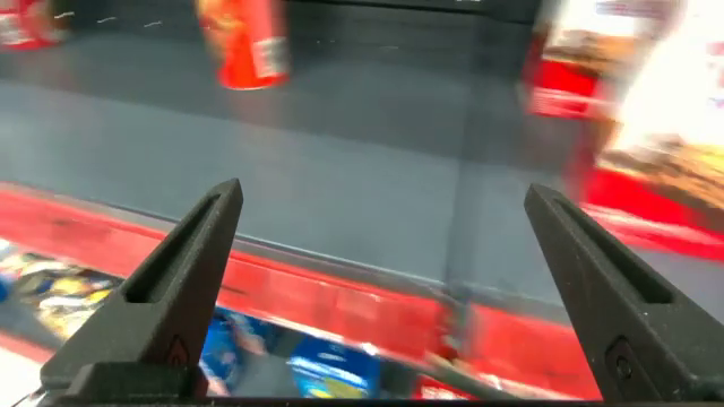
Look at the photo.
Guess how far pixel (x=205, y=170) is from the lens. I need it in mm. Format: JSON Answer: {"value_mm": 271}
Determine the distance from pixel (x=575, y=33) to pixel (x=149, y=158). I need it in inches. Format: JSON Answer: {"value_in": 13.5}
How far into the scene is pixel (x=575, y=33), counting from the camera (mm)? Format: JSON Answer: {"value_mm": 288}
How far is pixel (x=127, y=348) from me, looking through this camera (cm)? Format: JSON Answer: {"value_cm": 6.4}
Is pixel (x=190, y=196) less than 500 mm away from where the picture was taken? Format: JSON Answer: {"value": true}
